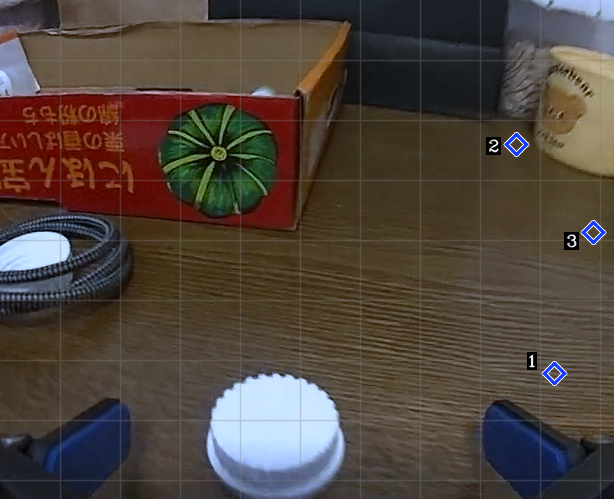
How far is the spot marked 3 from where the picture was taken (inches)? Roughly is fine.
11 inches.
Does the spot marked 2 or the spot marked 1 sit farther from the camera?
The spot marked 2.
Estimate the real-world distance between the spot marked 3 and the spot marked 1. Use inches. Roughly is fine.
5 inches.
